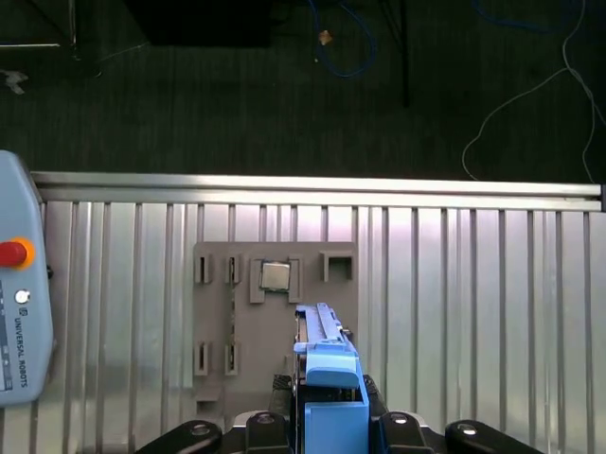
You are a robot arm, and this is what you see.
Roughly how far is the blue carrier located at x=331, y=373 from the grey fixture located at x=246, y=332 in the actual scene?
about 361 millimetres
Work out how far the spot at x=127, y=391 is from the camera's viewpoint.
about 465 millimetres
Which of these is closer to the viewer: the grey fixture located at x=246, y=332 or the blue carrier located at x=331, y=373?
the blue carrier
The spot at x=250, y=437 closer than 72 millimetres to the lens?
nope
how far is it the spot at x=529, y=353 to the spot at x=235, y=229
about 422 millimetres
Where along the depth axis is the spot at x=476, y=253, counting from the camera?
about 496 millimetres
Please estimate how far the spot at x=250, y=437 lies from the spot at x=127, y=391.
about 443 millimetres
